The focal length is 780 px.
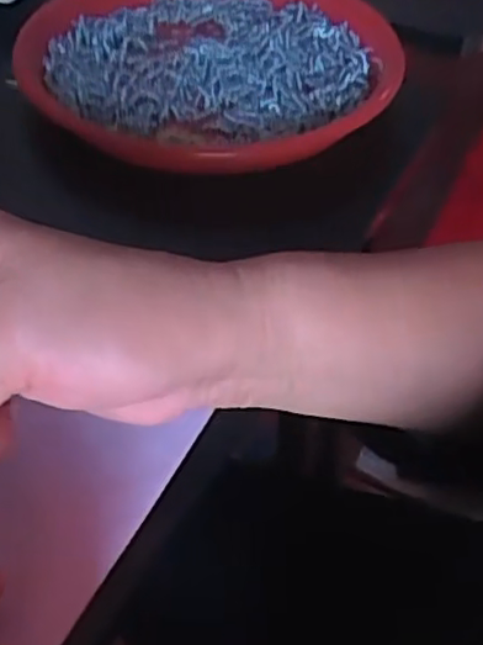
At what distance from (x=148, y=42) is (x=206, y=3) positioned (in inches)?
2.82

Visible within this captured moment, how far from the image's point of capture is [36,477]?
281 millimetres

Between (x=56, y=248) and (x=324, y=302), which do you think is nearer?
(x=56, y=248)

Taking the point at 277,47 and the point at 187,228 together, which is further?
the point at 277,47

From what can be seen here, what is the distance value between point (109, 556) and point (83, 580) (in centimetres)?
1.2

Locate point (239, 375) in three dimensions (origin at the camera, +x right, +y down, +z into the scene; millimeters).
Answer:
(-1, 18, 266)

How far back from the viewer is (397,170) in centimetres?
49.1

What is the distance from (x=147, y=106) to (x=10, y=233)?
270 millimetres

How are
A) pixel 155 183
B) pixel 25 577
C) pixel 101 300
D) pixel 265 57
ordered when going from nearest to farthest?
pixel 101 300
pixel 25 577
pixel 155 183
pixel 265 57

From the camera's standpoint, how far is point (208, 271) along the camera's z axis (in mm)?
257

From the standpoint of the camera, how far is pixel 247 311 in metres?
0.25

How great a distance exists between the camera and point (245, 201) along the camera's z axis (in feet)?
1.51

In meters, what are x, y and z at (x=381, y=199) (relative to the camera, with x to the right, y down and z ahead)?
(0.090, -0.079, 0.500)

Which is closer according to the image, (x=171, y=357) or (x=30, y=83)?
(x=171, y=357)

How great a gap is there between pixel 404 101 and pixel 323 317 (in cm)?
24.7

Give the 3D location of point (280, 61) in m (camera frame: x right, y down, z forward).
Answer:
(0.026, -0.173, 0.516)

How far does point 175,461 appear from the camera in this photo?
0.31m

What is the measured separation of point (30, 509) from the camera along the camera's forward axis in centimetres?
27.8

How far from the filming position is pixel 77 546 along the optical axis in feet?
0.92

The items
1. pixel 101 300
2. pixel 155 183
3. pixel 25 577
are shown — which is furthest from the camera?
pixel 155 183

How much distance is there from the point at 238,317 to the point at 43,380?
0.06 metres

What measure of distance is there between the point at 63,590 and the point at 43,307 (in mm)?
108

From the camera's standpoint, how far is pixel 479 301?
0.31m
